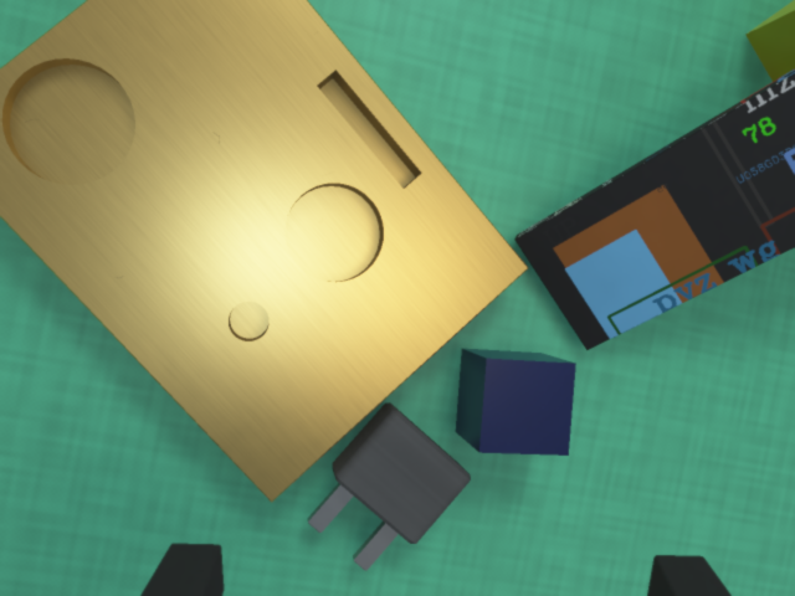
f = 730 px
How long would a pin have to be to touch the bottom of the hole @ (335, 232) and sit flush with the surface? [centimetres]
1.0 centimetres

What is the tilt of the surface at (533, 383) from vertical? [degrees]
90°

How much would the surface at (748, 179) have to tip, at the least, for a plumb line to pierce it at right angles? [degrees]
32°

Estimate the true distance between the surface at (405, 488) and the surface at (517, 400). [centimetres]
5.0 centimetres

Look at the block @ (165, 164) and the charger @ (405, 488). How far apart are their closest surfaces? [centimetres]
0.5 centimetres

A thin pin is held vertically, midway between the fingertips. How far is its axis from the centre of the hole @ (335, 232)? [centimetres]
7.2 centimetres

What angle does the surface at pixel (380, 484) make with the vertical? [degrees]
90°

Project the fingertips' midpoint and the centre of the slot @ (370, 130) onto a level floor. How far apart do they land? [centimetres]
10.6 centimetres

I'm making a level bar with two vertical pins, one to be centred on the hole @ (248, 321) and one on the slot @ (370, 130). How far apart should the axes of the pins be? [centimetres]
7.7 centimetres

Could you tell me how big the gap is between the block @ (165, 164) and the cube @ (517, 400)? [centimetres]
1.0 centimetres

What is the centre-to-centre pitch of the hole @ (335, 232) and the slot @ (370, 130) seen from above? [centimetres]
3.7 centimetres

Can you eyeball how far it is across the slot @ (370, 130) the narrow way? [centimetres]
0.9 centimetres

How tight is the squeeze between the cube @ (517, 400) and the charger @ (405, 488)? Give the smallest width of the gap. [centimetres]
0.8 centimetres

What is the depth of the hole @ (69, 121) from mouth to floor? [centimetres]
0.7 centimetres

